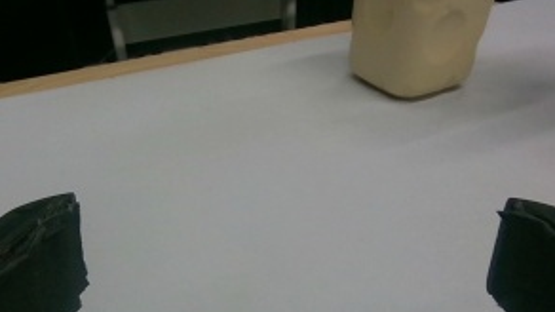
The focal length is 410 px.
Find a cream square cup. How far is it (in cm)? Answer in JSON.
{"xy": [422, 27], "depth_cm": 29.2}
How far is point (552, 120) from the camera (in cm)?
29.9
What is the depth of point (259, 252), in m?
0.206
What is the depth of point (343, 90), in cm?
35.1
